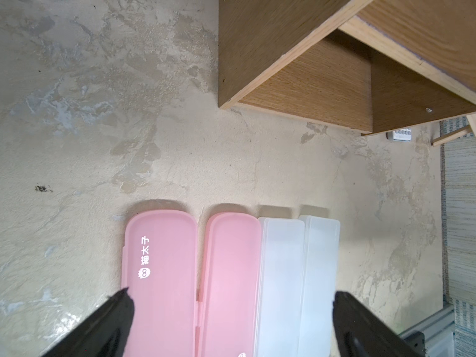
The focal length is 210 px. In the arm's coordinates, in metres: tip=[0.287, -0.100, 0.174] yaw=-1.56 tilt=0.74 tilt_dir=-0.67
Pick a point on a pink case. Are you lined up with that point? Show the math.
Pink case: pixel (232, 237)
Going straight down, the gripper lands at: (168, 245)
Gap right in the image ~ 0.079 m
Gap up in the image ~ 0.001 m
Image right, in the arm's axes = (cos(yaw), sin(yaw)) = (cos(-1.56), sin(-1.56)) = (0.011, -1.000)
Image up, in the arm's axes = (-sin(yaw), cos(yaw)) = (1.000, 0.011)
Move = gap right * image right + gap up * image up = 0.079 * (0.011, -1.000) + 0.001 * (1.000, 0.011) = (0.002, -0.079) m
Target = tip + move = (0.287, -0.100) + (0.002, -0.079) = (0.289, -0.179) m
Distance to move = sqrt(0.002**2 + (-0.079)**2) = 0.079 m
Lined up (within 0.02 m)? 0.079 >= 0.02, so no
